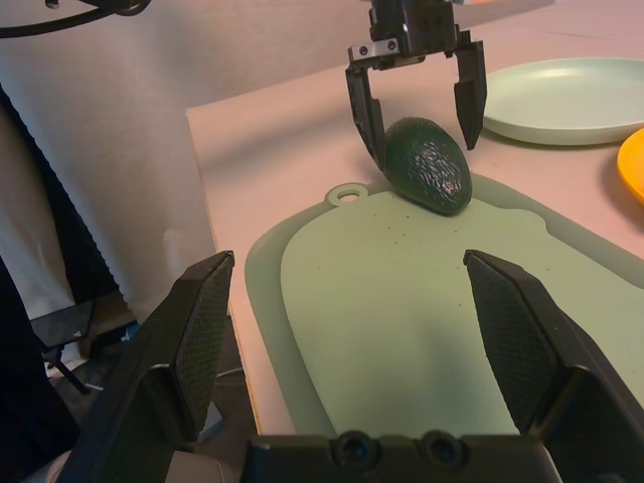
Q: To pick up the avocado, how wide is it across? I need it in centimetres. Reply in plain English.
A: roughly 5.8 centimetres
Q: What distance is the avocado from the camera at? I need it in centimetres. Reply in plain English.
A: Around 30.3 centimetres.
